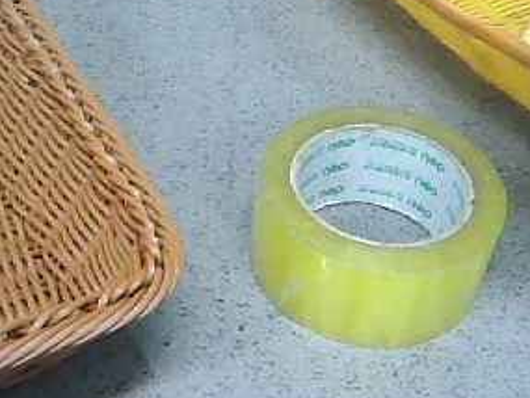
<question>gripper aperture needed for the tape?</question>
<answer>approximately 10.1 centimetres</answer>
